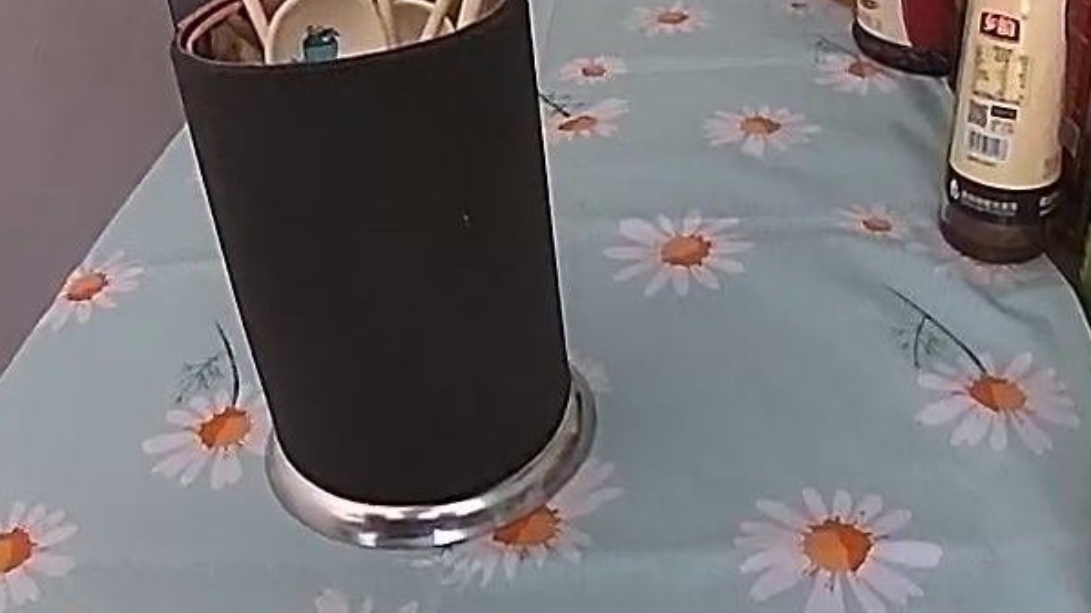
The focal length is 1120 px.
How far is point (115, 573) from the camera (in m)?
0.359
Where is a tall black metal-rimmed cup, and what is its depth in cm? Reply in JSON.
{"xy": [374, 192], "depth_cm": 29.7}
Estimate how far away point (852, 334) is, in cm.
43.5
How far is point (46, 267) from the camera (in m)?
1.598
